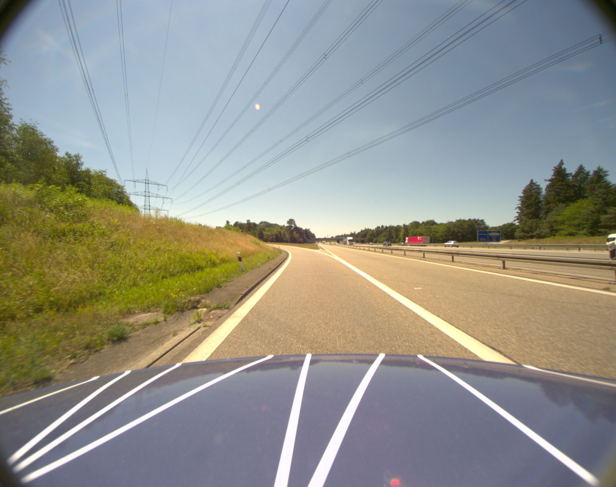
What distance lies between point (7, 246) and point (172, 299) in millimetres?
4746

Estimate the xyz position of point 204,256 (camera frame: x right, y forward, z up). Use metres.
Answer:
(-5.22, 10.81, -0.55)

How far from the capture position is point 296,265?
54.4 feet

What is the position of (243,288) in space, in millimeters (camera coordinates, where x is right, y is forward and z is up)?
(-2228, 7383, -1461)

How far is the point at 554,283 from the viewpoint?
8.12 meters

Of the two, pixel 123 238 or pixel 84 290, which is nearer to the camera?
pixel 84 290

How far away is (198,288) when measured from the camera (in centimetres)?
680

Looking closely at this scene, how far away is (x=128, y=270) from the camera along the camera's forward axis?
7215 millimetres

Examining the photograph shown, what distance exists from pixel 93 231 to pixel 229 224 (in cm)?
6377

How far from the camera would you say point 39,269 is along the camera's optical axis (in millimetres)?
4916

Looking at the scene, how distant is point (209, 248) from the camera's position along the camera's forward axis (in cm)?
1399

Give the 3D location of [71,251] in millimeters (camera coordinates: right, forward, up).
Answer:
(-6959, 6327, -156)

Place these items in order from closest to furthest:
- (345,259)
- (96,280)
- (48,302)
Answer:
(48,302), (96,280), (345,259)

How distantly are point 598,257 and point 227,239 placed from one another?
90.0ft

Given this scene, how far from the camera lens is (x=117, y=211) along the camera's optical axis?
39.8 ft

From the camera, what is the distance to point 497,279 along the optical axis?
9076 mm

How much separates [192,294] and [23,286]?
3.13 meters

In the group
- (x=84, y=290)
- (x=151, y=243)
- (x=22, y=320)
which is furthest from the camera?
(x=151, y=243)

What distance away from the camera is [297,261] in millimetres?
19891

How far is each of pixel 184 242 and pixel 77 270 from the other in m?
7.95

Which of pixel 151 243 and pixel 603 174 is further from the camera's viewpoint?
pixel 603 174

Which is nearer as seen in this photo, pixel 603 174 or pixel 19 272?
pixel 19 272

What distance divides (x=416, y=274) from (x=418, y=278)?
4.08ft
